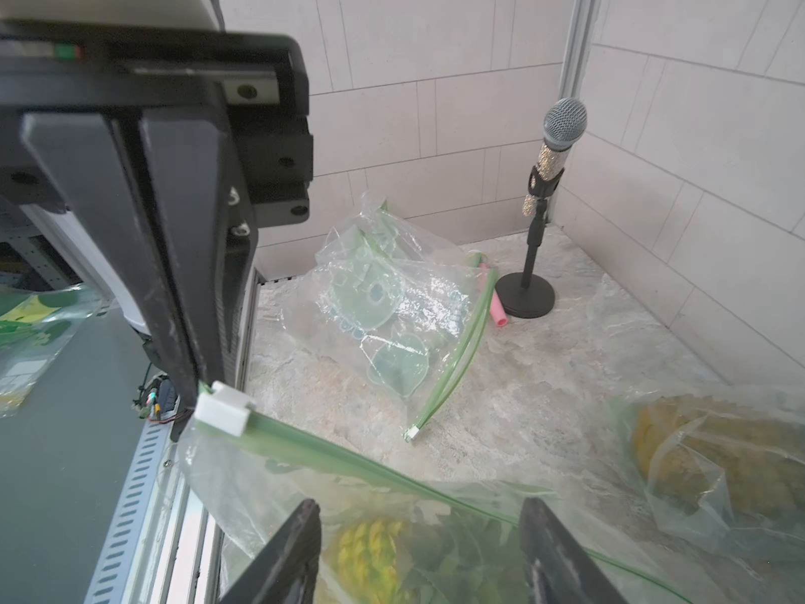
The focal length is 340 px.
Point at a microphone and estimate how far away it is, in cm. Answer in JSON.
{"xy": [525, 292], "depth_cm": 65.0}
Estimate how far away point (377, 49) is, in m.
0.613
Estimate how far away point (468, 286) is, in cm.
50.6
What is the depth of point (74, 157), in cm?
9.4
